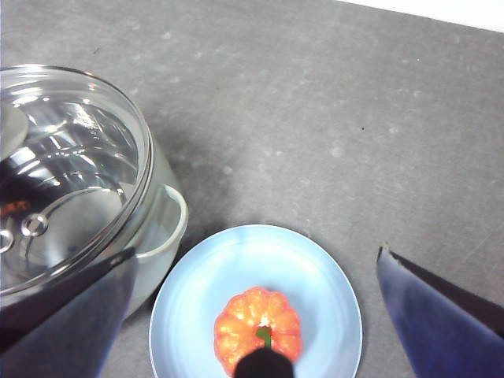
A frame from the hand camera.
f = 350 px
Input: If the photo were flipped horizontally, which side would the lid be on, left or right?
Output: Right.
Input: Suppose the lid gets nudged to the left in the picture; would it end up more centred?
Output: No.
